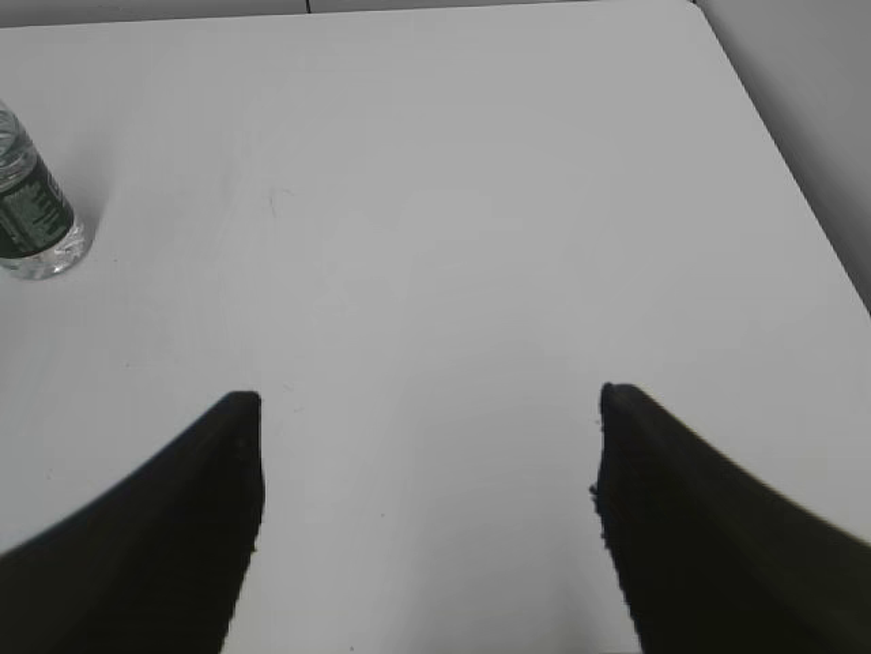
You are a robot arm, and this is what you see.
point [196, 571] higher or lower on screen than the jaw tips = lower
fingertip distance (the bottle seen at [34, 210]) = 0.379 m
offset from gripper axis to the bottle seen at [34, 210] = left: 0.232 m and down: 0.044 m
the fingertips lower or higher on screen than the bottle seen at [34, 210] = lower
